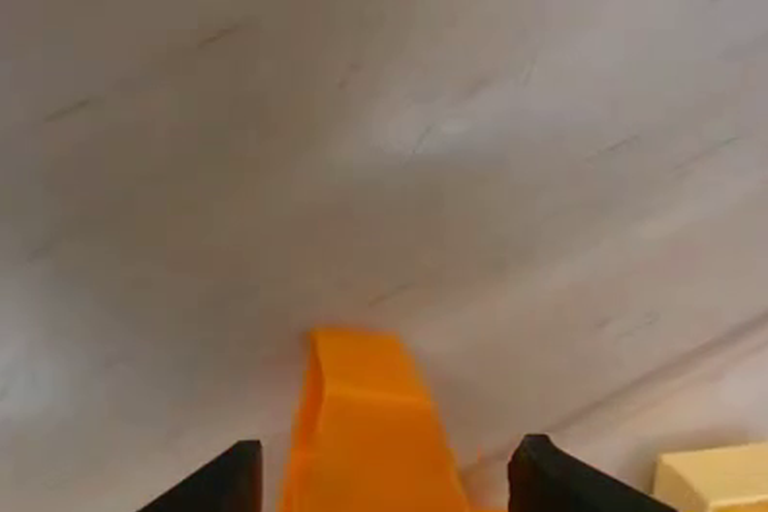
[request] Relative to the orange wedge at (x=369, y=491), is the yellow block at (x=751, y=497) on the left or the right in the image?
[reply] Right
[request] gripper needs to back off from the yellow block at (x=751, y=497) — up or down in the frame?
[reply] Up
